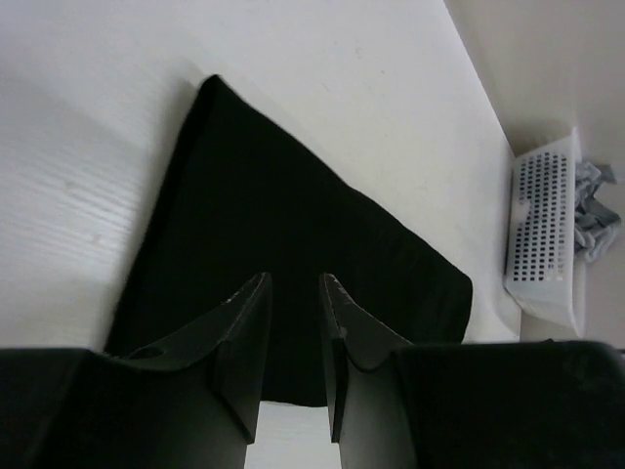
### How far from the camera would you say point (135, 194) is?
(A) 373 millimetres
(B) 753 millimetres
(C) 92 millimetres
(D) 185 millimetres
D

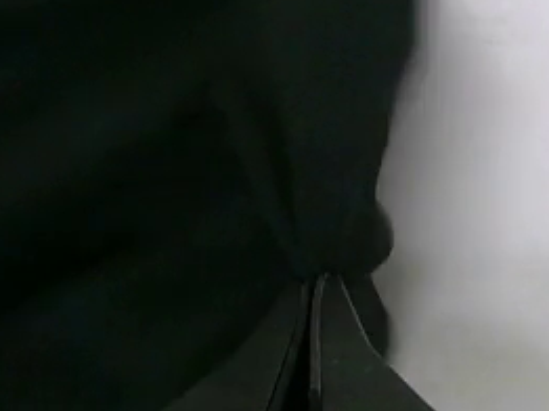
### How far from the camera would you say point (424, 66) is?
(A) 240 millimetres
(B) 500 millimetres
A

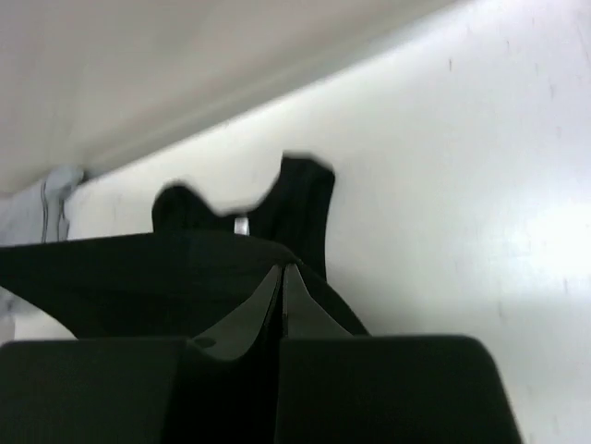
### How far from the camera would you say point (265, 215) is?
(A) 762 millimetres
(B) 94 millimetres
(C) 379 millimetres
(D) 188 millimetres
C

